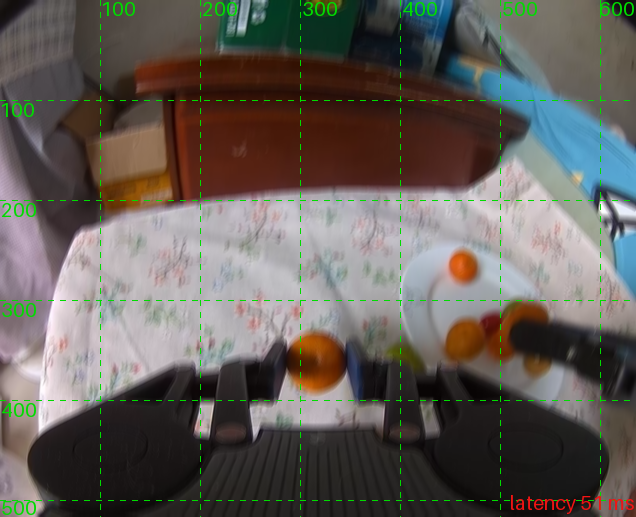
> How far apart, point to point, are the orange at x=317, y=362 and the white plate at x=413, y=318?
122 millimeters.
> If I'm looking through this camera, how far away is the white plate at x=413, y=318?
235 millimeters.
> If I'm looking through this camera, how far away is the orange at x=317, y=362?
142 millimeters.
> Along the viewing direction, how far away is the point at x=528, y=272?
324 millimeters.
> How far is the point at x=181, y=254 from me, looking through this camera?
259 millimeters.
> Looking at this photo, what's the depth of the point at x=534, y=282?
318 millimeters.
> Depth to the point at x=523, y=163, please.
349 millimeters.
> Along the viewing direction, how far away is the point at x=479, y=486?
37 millimeters.
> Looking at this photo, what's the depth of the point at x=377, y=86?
238 millimeters.
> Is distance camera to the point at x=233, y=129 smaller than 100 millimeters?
No.
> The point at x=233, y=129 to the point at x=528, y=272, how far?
391 millimeters.
